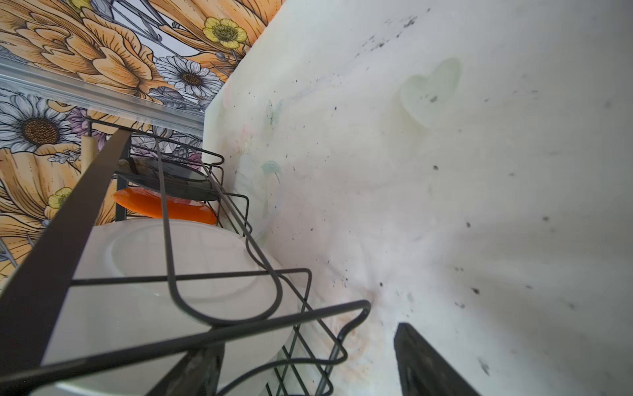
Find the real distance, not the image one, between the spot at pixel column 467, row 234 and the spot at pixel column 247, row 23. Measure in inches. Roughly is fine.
15

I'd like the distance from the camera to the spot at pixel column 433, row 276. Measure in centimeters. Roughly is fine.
12

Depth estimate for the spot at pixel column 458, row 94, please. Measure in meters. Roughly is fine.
0.11

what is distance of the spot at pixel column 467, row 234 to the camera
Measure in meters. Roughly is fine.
0.11

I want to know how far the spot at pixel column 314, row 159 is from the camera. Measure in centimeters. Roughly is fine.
21

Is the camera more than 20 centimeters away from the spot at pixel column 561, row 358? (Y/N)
N.

